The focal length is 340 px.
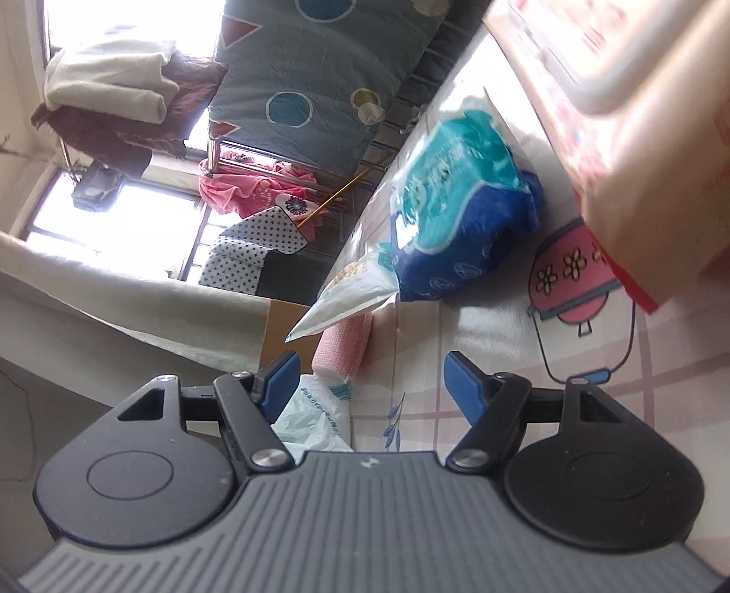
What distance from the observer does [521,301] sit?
0.169 meters

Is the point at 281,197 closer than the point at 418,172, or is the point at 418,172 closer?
the point at 418,172

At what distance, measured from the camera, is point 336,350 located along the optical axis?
1.193 feet

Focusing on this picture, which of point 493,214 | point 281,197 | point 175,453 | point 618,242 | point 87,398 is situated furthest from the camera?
point 281,197

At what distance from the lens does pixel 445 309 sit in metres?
0.242

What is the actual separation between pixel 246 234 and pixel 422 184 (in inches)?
63.87

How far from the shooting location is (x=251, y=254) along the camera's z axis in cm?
154.4

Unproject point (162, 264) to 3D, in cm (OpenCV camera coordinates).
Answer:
(-164.5, -13.3, 237.3)

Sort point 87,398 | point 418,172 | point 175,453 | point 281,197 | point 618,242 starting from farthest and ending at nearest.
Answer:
point 281,197 → point 87,398 → point 418,172 → point 618,242 → point 175,453

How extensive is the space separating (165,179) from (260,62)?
1814mm

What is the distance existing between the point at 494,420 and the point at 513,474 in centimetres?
1.7

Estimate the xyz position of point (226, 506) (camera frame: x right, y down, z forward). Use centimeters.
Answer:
(-2.4, 3.7, 4.4)

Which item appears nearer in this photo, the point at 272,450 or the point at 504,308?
the point at 272,450

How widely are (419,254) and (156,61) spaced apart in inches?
52.27

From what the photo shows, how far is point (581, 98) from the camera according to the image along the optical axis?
8.0 cm

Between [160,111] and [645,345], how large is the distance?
137.7 centimetres

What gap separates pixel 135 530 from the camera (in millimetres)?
33

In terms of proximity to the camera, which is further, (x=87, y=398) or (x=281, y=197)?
(x=281, y=197)

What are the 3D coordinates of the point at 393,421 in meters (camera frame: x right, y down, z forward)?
(0.020, 0.118, 0.273)

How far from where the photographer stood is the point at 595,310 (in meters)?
0.121

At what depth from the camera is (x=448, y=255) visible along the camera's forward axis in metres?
0.187

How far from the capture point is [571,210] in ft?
0.482

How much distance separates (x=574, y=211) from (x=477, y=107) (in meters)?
0.081
